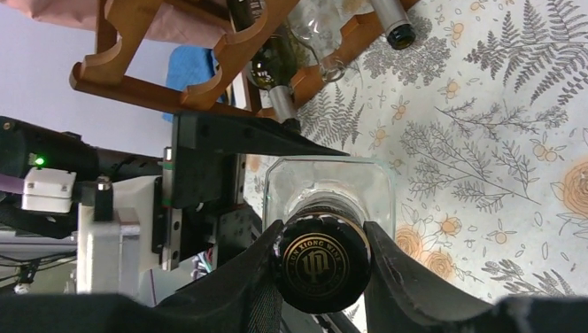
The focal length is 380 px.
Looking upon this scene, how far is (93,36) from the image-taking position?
0.751 metres

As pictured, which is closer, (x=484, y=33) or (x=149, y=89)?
(x=484, y=33)

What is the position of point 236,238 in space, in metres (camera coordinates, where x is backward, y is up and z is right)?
(-0.309, -0.058, -0.045)

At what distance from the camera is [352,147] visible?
1.500ft

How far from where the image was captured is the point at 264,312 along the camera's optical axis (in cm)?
9.6

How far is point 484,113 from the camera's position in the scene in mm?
331

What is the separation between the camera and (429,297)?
0.072 metres

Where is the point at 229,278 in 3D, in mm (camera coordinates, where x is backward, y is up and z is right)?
(-88, -26, -14)

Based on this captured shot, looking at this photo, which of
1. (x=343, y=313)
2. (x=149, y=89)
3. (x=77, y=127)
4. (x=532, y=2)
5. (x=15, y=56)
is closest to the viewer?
(x=532, y=2)

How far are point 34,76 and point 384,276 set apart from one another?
827mm

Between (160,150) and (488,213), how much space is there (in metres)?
0.763

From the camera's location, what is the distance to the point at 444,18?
0.382 metres

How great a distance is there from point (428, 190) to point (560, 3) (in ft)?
0.627

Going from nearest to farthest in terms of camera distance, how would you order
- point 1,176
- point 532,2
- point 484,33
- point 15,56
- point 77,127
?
point 1,176 → point 532,2 → point 484,33 → point 15,56 → point 77,127

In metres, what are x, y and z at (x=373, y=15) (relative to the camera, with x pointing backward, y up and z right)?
(-0.428, 0.169, 0.090)

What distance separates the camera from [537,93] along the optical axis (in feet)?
0.975

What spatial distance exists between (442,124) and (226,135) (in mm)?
222

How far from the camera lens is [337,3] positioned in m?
0.517

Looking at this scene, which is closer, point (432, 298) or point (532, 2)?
point (432, 298)

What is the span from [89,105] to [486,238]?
30.29 inches

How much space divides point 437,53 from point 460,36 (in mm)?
28

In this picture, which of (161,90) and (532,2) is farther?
(161,90)

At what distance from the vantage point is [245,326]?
0.075 meters
